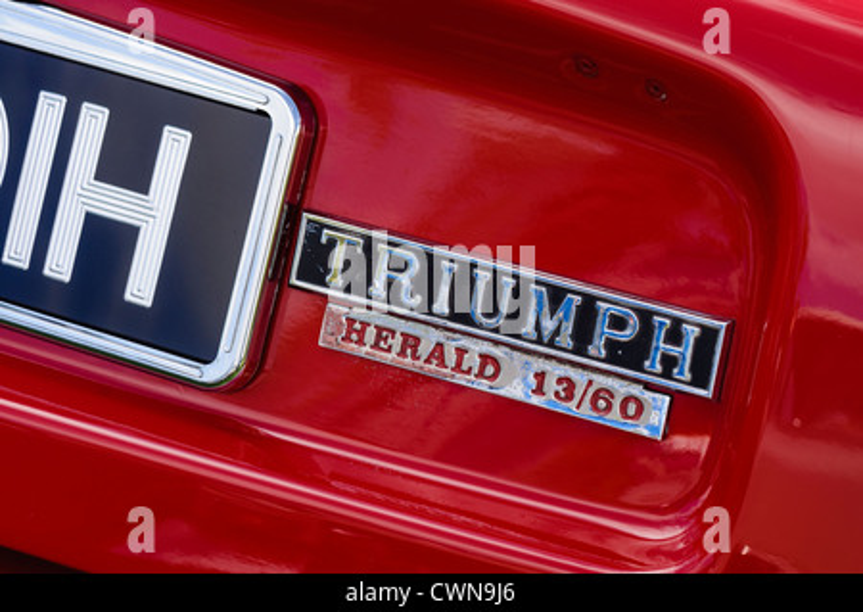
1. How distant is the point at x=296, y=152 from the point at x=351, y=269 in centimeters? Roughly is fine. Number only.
6
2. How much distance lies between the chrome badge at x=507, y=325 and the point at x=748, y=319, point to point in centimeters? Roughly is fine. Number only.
11
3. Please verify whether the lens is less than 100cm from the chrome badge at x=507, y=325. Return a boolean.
True
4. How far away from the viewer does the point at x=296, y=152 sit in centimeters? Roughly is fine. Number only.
77
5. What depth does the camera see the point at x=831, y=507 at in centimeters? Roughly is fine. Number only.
74
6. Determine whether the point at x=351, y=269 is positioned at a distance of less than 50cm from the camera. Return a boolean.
False
